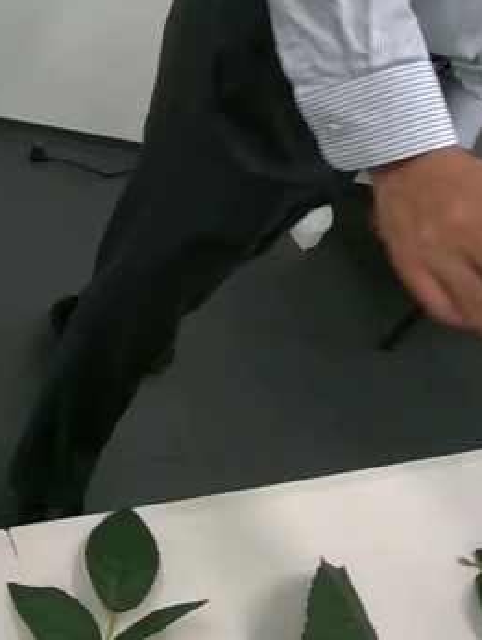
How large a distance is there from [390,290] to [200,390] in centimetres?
96.2

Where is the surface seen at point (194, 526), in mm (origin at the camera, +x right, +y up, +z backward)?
(-31, -134, -491)

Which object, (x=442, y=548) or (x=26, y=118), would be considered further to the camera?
(x=26, y=118)

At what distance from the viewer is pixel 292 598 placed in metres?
0.493

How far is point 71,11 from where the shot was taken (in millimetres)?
1754

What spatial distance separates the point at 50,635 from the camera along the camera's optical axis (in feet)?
1.282

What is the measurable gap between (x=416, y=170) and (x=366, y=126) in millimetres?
39

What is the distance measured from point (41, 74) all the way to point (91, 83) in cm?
14.4

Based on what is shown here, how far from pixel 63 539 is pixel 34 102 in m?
1.720

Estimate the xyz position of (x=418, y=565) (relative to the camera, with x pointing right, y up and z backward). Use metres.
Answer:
(0.130, -0.179, -0.568)

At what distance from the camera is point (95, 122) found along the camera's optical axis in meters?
2.044

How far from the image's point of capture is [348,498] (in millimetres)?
579

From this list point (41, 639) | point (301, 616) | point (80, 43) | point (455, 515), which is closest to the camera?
point (41, 639)

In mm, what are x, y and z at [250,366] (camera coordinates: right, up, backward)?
(20, -106, -1779)

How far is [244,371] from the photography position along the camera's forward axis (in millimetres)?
1757

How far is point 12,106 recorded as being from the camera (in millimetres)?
1907

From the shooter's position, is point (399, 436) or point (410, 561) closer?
point (410, 561)

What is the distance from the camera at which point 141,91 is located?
2013 millimetres

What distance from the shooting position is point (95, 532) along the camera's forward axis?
1.462ft

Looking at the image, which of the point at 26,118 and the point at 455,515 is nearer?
the point at 455,515

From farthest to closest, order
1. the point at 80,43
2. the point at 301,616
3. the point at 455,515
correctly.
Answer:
the point at 80,43 > the point at 455,515 > the point at 301,616

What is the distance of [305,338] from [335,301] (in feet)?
0.786

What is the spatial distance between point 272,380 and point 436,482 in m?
1.139
